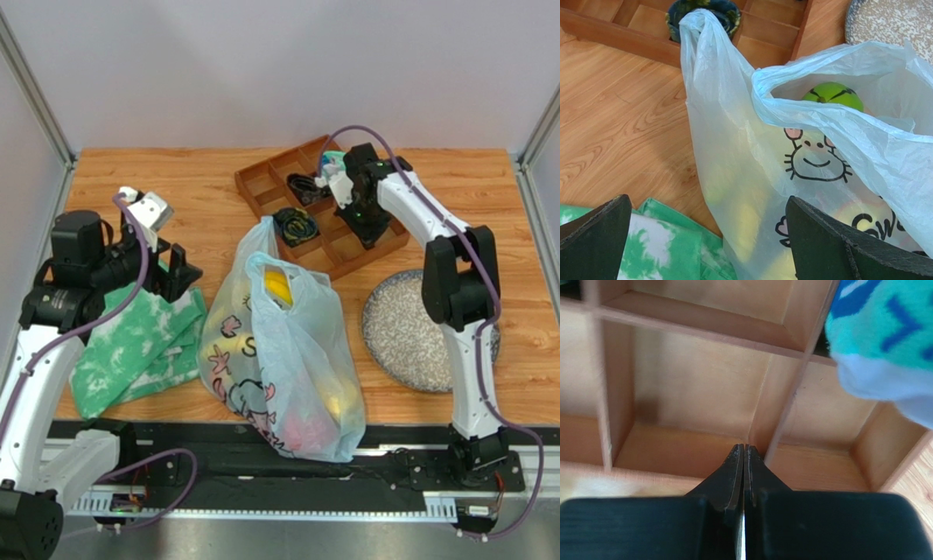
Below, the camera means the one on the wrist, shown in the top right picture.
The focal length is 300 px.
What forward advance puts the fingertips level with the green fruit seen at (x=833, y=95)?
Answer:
Around 21.0 centimeters
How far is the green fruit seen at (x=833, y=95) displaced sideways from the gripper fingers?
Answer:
14.6 centimeters to the right
